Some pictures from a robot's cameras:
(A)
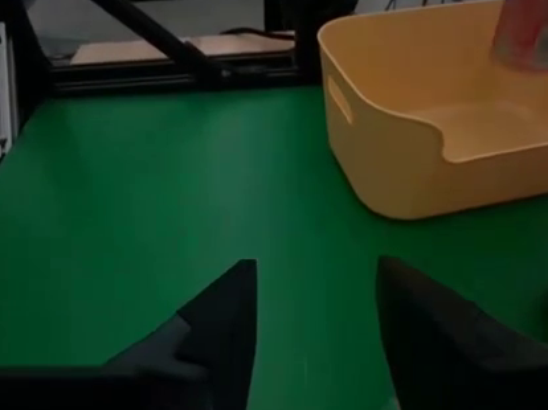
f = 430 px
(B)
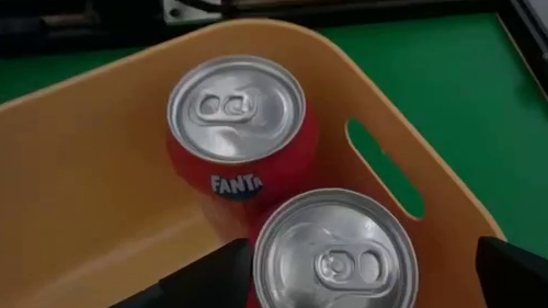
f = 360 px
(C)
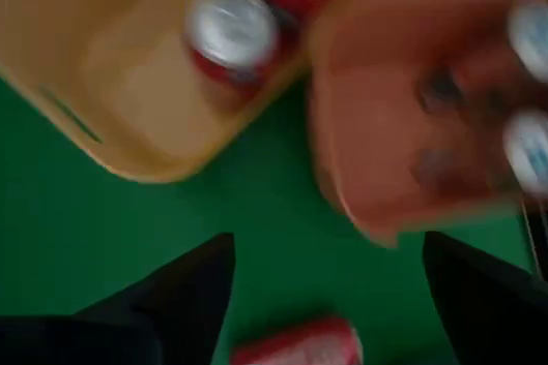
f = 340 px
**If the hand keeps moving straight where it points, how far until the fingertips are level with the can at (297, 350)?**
Approx. 13.4 centimeters

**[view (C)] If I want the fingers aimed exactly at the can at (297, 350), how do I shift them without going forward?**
Left: 0.4 centimeters / down: 18.6 centimeters

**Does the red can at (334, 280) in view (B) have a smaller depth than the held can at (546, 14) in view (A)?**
Yes

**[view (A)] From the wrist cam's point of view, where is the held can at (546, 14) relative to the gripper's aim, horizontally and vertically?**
Right: 21.0 centimeters / up: 7.6 centimeters

